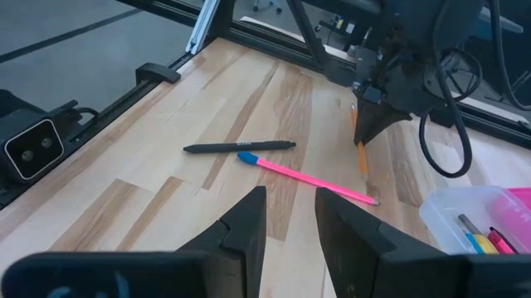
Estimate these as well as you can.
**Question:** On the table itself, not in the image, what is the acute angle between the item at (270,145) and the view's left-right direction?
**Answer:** 18 degrees

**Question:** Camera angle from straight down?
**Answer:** 49 degrees

